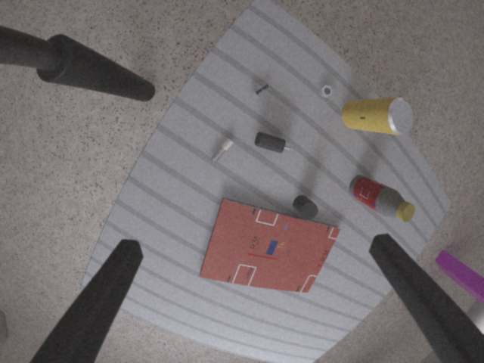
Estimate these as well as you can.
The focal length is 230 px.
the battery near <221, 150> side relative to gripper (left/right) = left
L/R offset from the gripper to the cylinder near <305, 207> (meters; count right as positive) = +0.103
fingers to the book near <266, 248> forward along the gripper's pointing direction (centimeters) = 25.8
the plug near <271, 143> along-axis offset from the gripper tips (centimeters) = 27.0
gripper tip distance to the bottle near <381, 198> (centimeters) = 31.9
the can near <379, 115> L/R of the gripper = right
